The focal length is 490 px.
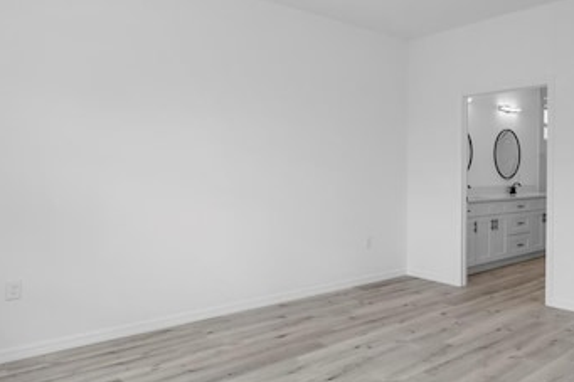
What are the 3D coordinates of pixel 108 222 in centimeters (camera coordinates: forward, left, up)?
(376, 127, -23)

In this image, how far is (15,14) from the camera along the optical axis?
11.1ft

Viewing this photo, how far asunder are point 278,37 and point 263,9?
0.94 ft

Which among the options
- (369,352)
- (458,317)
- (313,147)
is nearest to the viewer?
(369,352)

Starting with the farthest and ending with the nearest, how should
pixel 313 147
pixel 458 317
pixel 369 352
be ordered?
pixel 313 147, pixel 458 317, pixel 369 352

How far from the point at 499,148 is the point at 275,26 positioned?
415cm

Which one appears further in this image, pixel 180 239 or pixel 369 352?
pixel 180 239

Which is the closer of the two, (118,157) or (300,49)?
(118,157)

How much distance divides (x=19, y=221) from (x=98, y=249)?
21.2 inches

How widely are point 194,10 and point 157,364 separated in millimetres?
2705

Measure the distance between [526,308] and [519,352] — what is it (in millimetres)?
1158

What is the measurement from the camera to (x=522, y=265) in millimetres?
6247

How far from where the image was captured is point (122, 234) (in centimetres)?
381

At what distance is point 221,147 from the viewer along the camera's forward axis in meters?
4.29

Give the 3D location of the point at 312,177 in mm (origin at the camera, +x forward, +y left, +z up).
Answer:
(4909, -273, 139)

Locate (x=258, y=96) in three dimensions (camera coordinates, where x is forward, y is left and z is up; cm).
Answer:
(450, 24, 86)

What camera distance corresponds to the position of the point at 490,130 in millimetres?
6867

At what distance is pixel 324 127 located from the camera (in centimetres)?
498

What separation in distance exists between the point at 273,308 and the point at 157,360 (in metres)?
1.35

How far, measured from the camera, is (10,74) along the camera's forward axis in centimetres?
338

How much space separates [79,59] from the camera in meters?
3.60

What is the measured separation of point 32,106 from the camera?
11.3 ft
